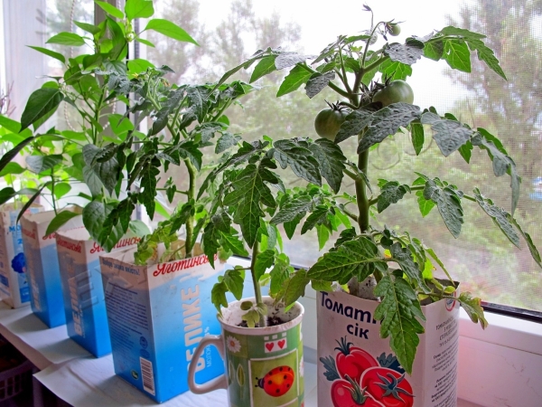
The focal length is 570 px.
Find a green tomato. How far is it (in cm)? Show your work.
Pixel: (395, 93)
Edge pixels: (373, 98), (412, 90)
Size in the image = sqrt((412 - 373)^2 + (98 - 90)^2) = 40 px
Real size ≈ 2.6 cm
Distance from the camera = focal length * real size / size in the image = 570 * 2.6 / 40 = 37.0 cm
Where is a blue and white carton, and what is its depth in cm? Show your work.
Pixel: (160, 320)
Edge pixels: (133, 250), (174, 394)
Size in the image = sqrt((174 - 133)^2 + (394 - 250)^2) = 150 px
Real size ≈ 14.3 cm
Distance from the camera = focal length * real size / size in the image = 570 * 14.3 / 150 = 54.3 cm
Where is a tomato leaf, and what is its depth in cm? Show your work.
Pixel: (399, 317)
Edge pixels: (389, 274), (411, 373)
Size in the image = sqrt((411 - 389)^2 + (373 - 274)^2) = 101 px
Real size ≈ 5.9 cm
Distance from the camera = focal length * real size / size in the image = 570 * 5.9 / 101 = 33.3 cm
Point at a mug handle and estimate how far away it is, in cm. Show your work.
Pixel: (194, 364)
Edge pixels: (202, 393), (211, 335)
Size in the image = sqrt((211 - 202)^2 + (393 - 335)^2) = 59 px
Real size ≈ 5.3 cm
Distance from the camera = focal length * real size / size in the image = 570 * 5.3 / 59 = 51.2 cm
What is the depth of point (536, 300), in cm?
50.4
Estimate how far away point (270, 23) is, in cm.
66.3
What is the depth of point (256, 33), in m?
0.679
